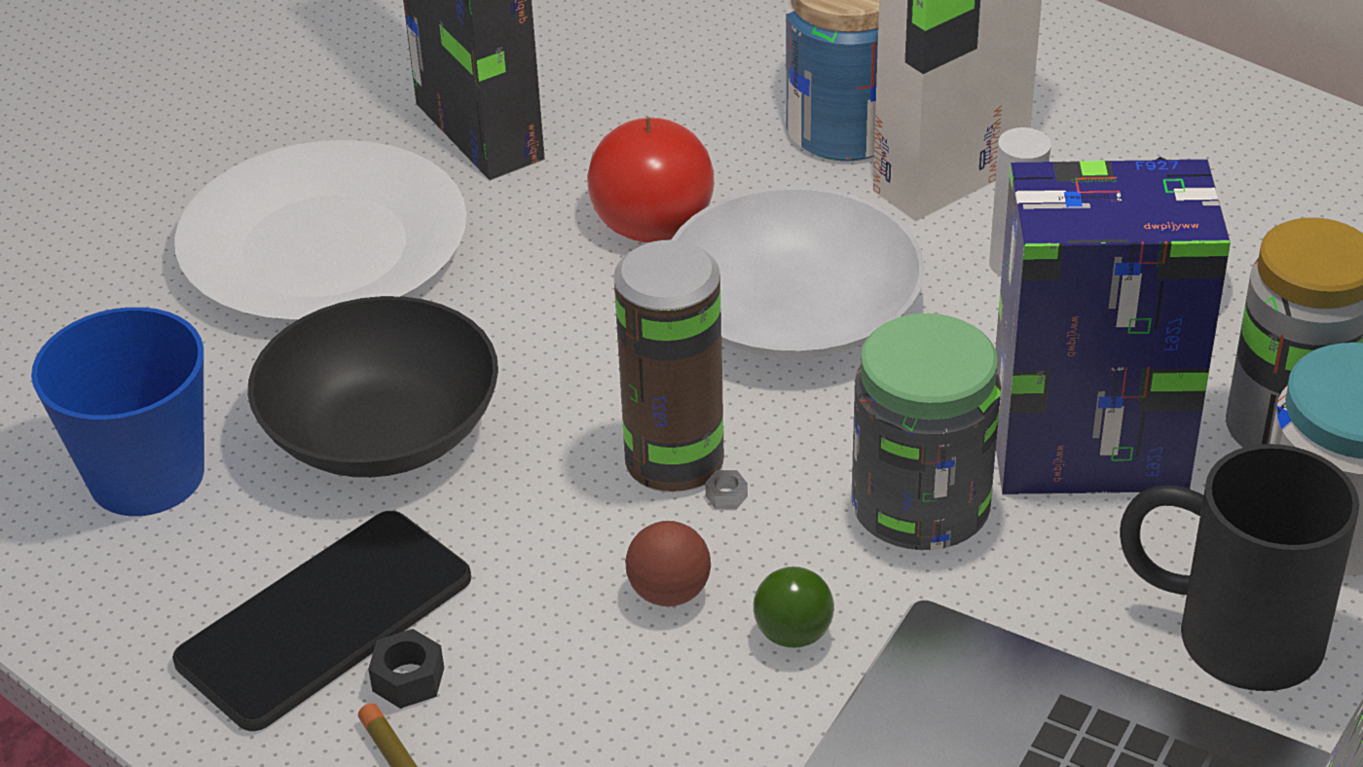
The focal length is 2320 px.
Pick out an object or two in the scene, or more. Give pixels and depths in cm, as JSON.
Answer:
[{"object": "nut", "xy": [401, 655], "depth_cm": 113.2}, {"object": "bowl", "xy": [374, 384], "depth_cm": 128.6}]

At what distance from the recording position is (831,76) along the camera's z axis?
54.70 inches

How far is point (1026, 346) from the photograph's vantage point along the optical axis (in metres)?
1.145

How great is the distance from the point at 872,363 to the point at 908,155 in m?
0.266

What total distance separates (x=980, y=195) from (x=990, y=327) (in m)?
0.124

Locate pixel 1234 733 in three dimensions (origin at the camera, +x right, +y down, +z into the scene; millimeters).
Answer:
(257, 163, 1076)

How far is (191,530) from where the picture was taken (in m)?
1.211

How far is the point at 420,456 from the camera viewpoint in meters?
1.198

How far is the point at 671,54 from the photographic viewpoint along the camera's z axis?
5.018 ft

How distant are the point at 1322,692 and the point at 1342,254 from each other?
220 mm

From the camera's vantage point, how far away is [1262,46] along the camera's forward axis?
5.111 ft

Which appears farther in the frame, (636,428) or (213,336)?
(213,336)

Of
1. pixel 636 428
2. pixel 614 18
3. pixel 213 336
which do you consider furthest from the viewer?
pixel 614 18

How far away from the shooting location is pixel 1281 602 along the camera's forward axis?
1.068 m

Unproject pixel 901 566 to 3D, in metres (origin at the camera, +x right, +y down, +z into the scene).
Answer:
(0.112, 0.093, 1.177)

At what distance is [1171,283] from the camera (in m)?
1.117

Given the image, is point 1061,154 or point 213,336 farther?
point 1061,154

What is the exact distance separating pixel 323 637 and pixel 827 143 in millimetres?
474
